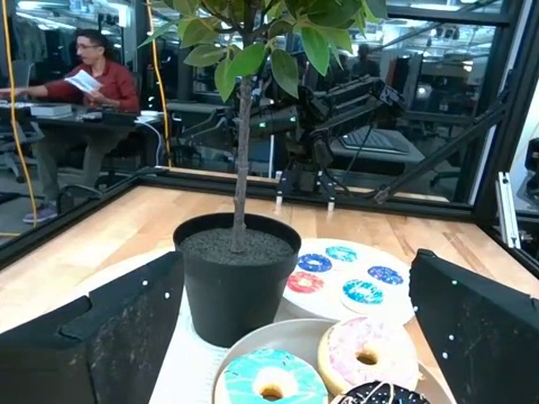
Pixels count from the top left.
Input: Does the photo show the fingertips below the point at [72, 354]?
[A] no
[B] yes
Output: A
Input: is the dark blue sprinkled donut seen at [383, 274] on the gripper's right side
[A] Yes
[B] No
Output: A
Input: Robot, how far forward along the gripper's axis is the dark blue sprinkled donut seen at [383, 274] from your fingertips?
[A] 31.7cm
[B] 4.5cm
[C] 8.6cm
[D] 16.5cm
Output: A
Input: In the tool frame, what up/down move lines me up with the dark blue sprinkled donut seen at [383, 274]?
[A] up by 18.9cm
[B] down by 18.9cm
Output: B
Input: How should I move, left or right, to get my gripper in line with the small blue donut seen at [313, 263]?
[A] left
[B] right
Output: B
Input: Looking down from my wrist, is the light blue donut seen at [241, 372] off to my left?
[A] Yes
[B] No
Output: A
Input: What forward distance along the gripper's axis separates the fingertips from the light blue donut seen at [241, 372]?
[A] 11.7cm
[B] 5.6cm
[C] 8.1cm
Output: A
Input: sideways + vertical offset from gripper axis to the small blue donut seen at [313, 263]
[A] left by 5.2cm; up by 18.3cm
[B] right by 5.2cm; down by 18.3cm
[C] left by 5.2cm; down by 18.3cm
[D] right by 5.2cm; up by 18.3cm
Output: B
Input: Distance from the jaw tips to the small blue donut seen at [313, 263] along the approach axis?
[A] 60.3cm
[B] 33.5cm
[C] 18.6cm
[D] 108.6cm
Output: B
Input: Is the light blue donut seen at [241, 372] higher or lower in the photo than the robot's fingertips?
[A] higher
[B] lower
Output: B
